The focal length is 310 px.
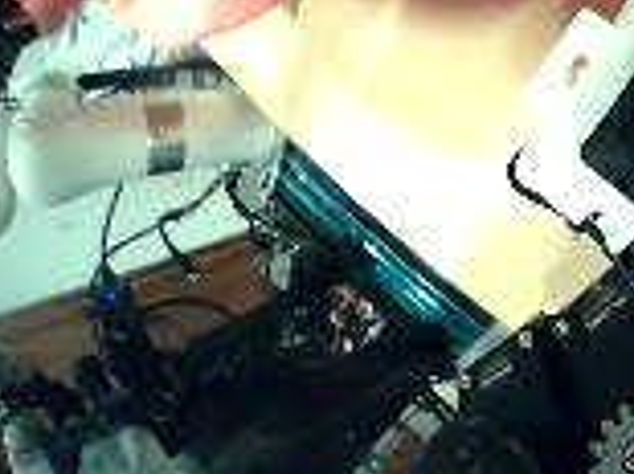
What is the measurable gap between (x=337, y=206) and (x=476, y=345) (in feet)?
0.705

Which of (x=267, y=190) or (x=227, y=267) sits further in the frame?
(x=227, y=267)

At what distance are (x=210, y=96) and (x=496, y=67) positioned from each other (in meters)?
0.342

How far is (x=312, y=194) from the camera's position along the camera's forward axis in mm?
400

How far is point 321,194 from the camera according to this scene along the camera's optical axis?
38.8 cm

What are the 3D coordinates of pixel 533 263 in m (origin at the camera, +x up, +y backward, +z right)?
(-0.024, -0.167, 0.134)

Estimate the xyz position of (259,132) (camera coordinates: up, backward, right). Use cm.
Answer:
(12.8, -39.5, -7.8)

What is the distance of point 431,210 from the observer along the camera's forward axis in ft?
0.699

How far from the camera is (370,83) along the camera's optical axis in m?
0.215

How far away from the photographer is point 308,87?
271 mm

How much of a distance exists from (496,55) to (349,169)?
0.154 meters

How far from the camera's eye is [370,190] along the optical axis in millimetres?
253

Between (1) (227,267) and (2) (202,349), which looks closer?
(2) (202,349)

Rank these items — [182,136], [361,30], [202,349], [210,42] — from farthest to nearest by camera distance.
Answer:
[210,42] → [182,136] → [202,349] → [361,30]

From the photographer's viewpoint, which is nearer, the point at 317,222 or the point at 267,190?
the point at 317,222

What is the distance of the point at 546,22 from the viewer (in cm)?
10.6

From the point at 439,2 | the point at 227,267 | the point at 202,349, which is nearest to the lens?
the point at 439,2

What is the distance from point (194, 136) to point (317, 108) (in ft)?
0.529

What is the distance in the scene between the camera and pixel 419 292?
0.320 metres

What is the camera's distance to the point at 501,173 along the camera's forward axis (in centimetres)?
16.2

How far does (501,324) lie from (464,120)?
186 mm

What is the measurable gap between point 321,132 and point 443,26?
148 mm

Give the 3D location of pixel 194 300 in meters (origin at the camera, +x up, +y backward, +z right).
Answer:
(-0.148, -0.728, -0.279)
